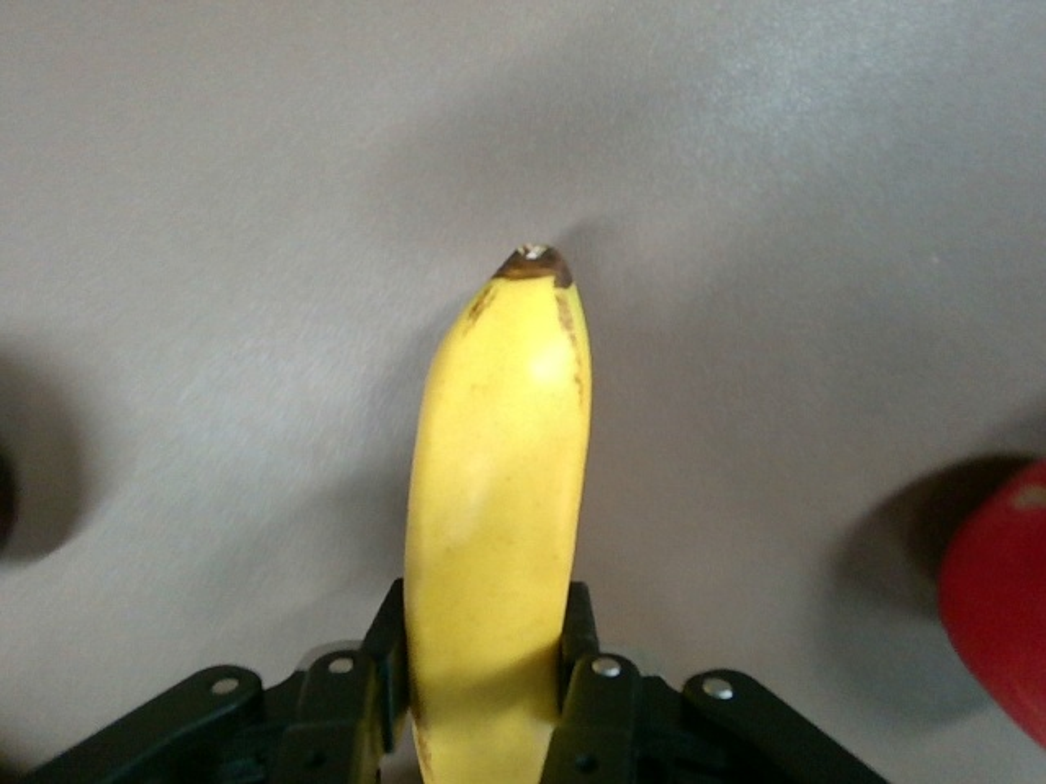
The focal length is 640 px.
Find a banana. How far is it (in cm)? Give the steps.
Pixel: (507, 404)
Endpoints: (409, 506), (575, 524)
Apparent size = sqrt((575 - 409)**2 + (524 - 506)**2) = 167 px
True size ~ 3.5 cm
Distance = focal length * true size / apparent size = 640 * 3.5 / 167 = 13.4 cm
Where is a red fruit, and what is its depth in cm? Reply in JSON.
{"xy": [992, 570], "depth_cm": 14.6}
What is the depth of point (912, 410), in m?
0.175
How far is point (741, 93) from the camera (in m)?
0.159
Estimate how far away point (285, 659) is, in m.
0.184
